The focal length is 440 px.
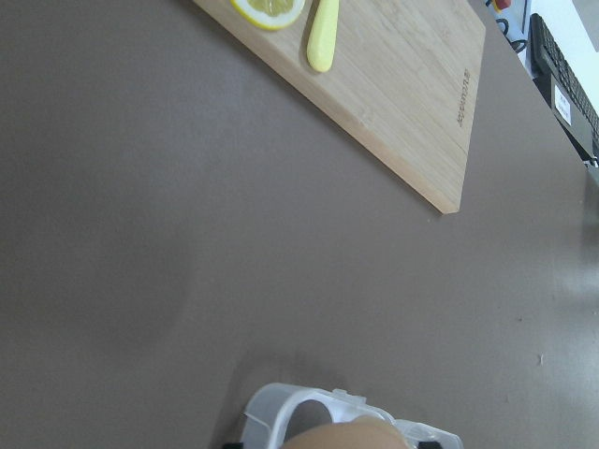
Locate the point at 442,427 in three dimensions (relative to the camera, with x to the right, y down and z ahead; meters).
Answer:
(0.123, 0.174, 0.376)

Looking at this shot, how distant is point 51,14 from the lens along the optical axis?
0.20m

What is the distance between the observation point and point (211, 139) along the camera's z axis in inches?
10.01

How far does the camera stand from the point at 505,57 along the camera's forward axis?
0.57m

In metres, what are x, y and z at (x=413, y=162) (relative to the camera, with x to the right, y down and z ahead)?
(0.094, -0.054, 0.363)

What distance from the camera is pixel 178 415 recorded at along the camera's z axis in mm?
221

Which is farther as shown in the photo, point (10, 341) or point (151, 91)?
point (151, 91)

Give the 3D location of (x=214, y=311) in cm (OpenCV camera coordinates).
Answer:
(-4.7, 4.7, 24.2)

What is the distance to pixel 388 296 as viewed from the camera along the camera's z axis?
1.140 ft

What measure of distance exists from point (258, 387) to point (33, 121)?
0.18 metres

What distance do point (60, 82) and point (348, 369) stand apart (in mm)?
247

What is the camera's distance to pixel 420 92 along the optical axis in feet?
1.25

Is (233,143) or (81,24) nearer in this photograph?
(81,24)

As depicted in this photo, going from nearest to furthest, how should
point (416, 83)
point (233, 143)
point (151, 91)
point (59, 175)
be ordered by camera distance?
point (59, 175)
point (151, 91)
point (233, 143)
point (416, 83)

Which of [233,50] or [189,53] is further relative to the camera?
[233,50]

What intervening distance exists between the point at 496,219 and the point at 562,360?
0.799 ft

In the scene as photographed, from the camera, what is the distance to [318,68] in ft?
0.96

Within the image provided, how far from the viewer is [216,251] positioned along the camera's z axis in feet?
0.81

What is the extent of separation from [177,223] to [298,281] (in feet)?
0.30

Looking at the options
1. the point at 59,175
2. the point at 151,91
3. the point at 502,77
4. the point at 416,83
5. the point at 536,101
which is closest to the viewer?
the point at 59,175

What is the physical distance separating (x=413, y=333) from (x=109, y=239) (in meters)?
0.26

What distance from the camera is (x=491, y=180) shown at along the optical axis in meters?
0.50

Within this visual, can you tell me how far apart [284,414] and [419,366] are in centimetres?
17.6
